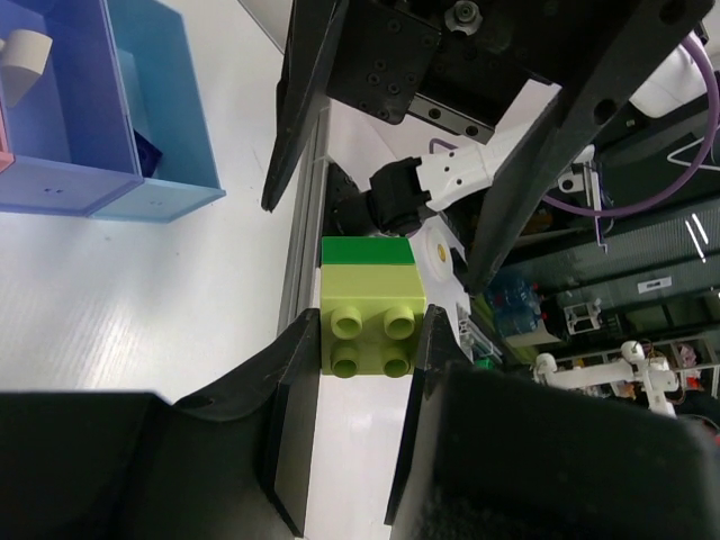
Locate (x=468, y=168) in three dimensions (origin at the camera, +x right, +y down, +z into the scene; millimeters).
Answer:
(130, -127, 529)

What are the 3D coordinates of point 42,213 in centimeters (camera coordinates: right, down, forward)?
(-21.9, -4.2, 30.2)

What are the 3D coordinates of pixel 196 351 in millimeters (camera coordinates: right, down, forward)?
(-142, 67, 382)

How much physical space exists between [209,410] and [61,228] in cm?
31.4

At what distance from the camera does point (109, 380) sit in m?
0.312

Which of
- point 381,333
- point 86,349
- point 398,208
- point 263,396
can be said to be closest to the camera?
point 263,396

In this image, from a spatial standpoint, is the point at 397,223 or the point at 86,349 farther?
the point at 397,223

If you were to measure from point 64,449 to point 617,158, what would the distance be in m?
0.538

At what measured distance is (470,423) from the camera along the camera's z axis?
38 mm

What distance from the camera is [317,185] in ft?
2.074

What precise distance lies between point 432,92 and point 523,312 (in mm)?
4346

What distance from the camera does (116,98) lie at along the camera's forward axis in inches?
11.85

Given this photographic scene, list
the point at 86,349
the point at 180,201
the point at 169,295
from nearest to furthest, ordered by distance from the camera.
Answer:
the point at 86,349 < the point at 180,201 < the point at 169,295

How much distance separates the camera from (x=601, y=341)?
4576 mm

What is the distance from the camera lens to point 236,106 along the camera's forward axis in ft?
1.723

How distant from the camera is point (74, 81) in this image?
0.324 meters

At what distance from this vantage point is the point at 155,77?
1.281 feet

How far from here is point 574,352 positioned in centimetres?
466.0

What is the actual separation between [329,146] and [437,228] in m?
0.421

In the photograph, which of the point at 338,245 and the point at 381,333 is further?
the point at 338,245

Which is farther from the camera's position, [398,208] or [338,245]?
[398,208]

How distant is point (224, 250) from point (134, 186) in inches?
6.07

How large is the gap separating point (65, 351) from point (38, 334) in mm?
20
